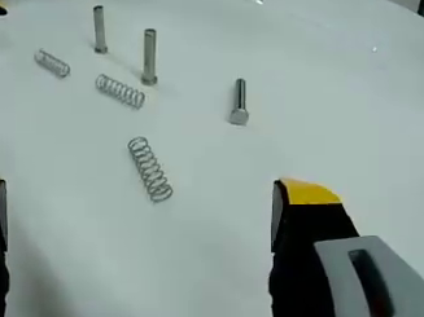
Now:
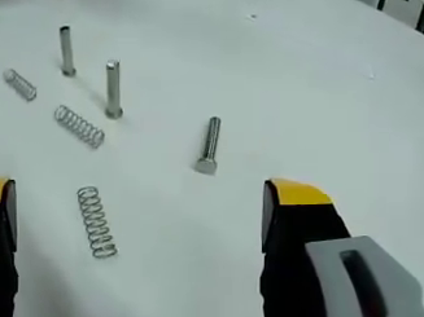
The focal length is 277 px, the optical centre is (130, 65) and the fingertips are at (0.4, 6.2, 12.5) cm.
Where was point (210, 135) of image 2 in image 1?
[239, 92]
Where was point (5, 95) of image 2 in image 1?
[38, 74]
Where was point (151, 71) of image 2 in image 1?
[177, 48]
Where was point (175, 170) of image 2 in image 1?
[212, 124]
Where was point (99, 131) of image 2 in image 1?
[139, 93]
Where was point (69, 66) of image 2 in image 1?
[101, 44]
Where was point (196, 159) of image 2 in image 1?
[229, 112]
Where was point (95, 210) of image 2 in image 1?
[148, 157]
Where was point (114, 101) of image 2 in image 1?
[150, 69]
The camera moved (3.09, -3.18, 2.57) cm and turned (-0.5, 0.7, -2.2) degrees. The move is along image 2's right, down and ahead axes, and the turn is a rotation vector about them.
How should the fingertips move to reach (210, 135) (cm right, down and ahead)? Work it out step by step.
Same point in image 1: (239, 92)
Lens distortion: small
With the camera's turn undone = (239, 92) rotated by (0.5, -0.7, 2.2) degrees = (234, 94)
Shift in y = 94 - 135 = -41 px
Pixels from centre = 94 - 65 = 29 px
Depth = (focal length · move down - pixels from centre · move ahead) / shift = (277 · (-3.18) - 29 · 2.57) / (-41) = (-880.86 - 74.53) / (-41) = -955.39 / (-41) = 23.3 cm
Right of the camera ≈ 7.1 cm
Down from the camera ≈ 6.2 cm
Offset = (right, down, depth) - fingertips = (7.1, 6.2, 23.3) - (0.4, 6.2, 12.5) = (6.7, 0.0, 10.8) cm
Between the fingers? no
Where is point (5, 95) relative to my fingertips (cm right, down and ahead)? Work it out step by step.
Same point in image 1: (38, 74)
Lens distortion: too large to triangulate
Depth by eye ≈ 28.0 cm
Right of the camera ≈ -13.7 cm
Down from the camera ≈ 3.3 cm
Offset = (right, down, depth) - fingertips = (-13.7, 3.3, 28.0) - (0.4, 6.2, 12.5) = (-14.1, -2.9, 15.5) cm
Between the fingers? no
